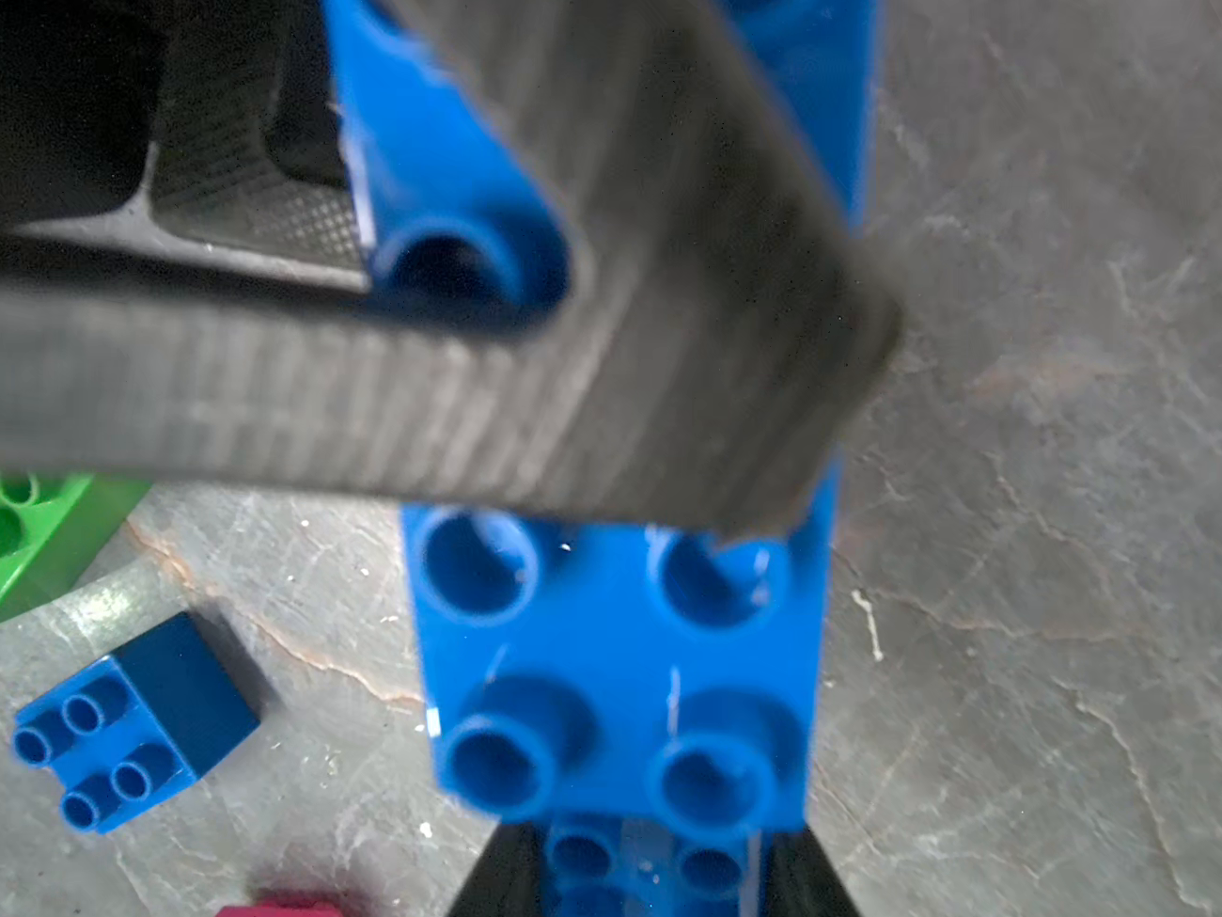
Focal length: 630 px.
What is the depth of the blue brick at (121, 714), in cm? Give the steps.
Actual size ≈ 3.1 cm
Endpoints: (90, 666), (173, 795)
Apparent size = √((173 − 90)² + (795 − 666)²) = 153 px
Depth = focal length × actual size / apparent size = 630 × 3.1 / 153 = 12.8 cm
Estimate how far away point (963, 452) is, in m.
0.122
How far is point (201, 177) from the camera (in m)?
0.078
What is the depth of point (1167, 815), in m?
0.133
